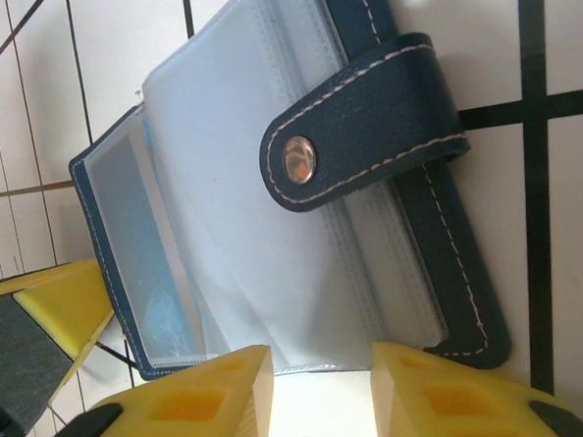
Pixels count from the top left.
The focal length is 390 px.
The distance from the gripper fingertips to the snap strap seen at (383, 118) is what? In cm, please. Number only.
5.9
